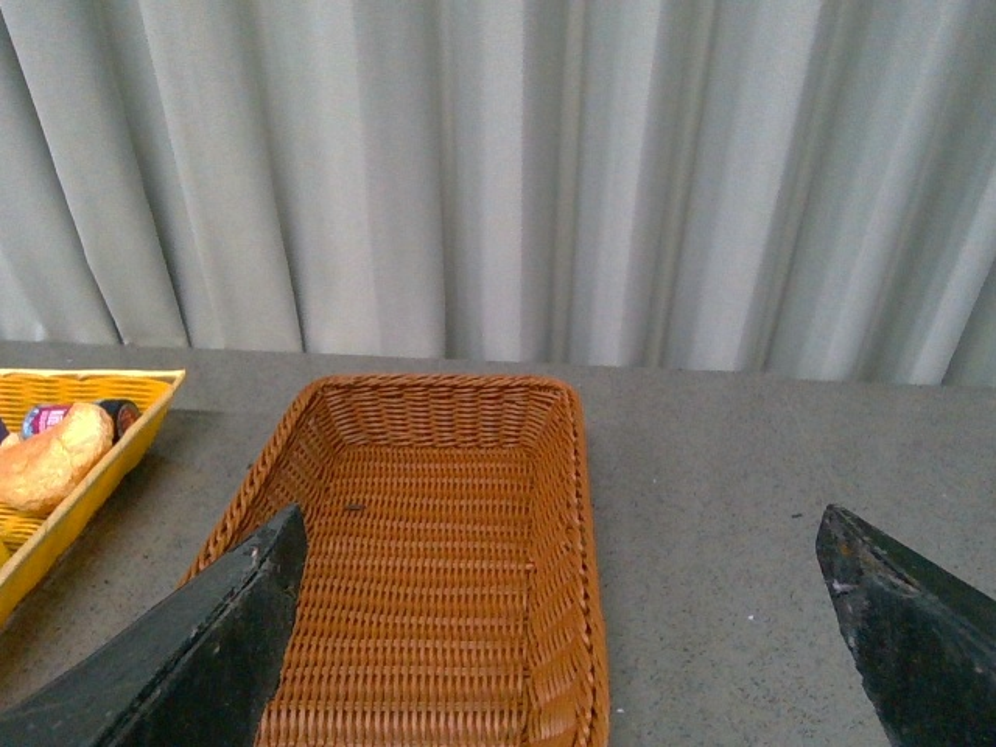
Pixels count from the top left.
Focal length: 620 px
If the camera rolled a full turn around its lens axis, which side of the image would the yellow tray at (36, 540) be on, left or right?
Answer:
left
Does the yellow tray at (36, 540) appear somewhere other than right of the photo's centre?
Answer:
yes
